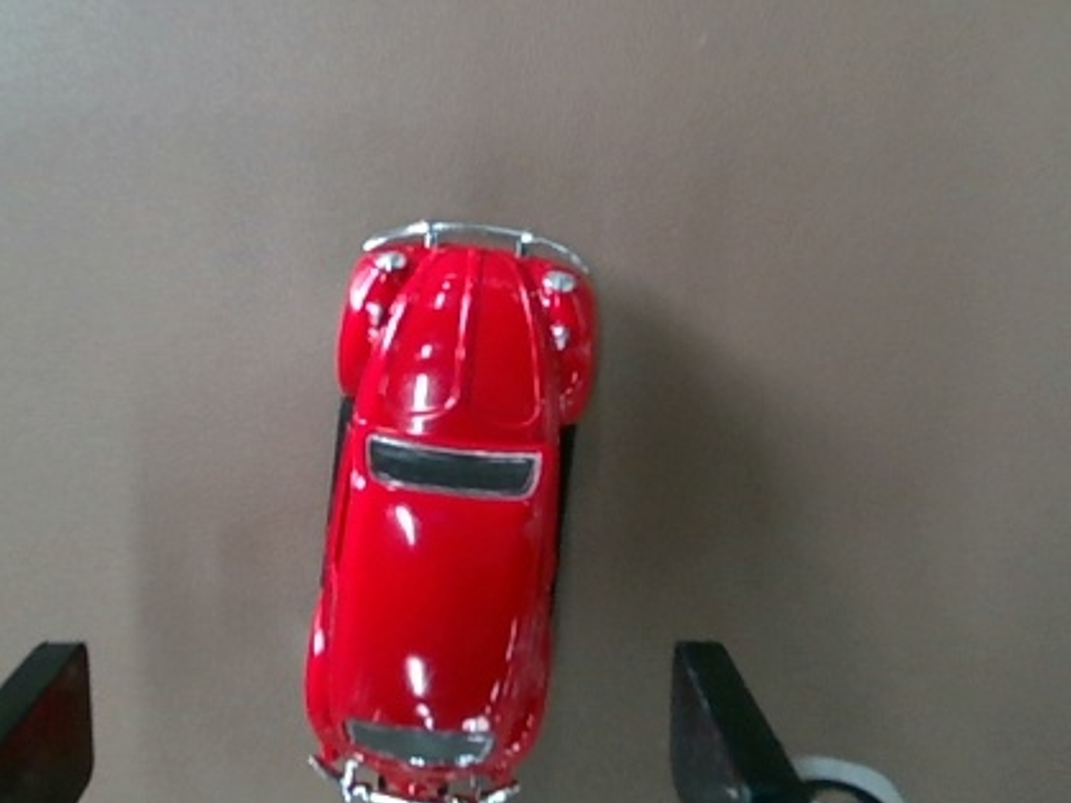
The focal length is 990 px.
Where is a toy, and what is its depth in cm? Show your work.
Position in the image: (469, 323)
Endpoints: (331, 501), (559, 534)
Span in pixels = √((559 - 331)² + (534 - 501)²) = 230 px
True span ≈ 3.6 cm
Depth = focal length · true span / span in pixels = 990 · 3.6 / 230 = 15.5 cm
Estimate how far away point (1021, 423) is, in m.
0.192
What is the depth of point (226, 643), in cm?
19.7
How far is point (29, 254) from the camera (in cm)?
19.4
